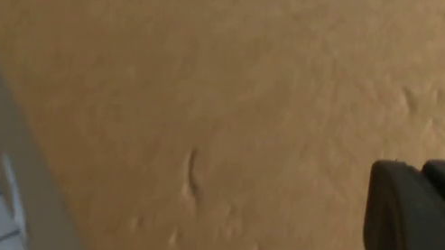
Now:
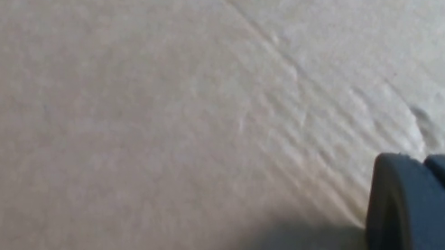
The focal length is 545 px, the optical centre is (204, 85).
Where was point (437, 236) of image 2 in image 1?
on the gripper
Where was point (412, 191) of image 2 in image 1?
on the gripper
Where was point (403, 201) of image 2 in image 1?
on the gripper
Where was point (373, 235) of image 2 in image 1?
on the gripper
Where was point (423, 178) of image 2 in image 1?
on the gripper
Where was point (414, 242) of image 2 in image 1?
on the gripper
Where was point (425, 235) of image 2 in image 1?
on the gripper
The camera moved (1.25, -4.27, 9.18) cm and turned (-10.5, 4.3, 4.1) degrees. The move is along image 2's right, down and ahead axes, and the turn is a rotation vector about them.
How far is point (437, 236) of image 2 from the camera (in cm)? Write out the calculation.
Match in image 1: it moves with the camera, so can't triangulate
Estimated depth ≈ 8.3 cm
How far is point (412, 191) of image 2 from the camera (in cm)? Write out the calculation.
Match in image 1: it moves with the camera, so can't triangulate
Estimated depth ≈ 9.7 cm
